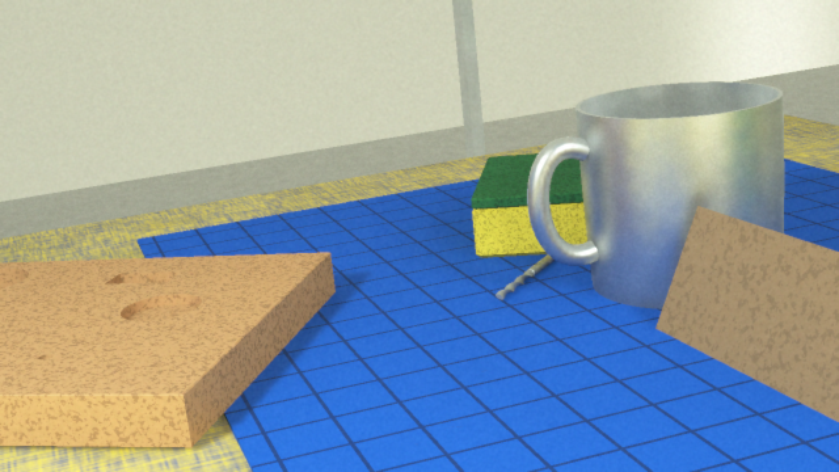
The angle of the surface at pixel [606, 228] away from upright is 2°.
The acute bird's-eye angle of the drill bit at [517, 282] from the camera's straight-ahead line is 30°.
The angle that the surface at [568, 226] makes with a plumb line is 0°.
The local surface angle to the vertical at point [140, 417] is 0°.
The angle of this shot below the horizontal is 15°.
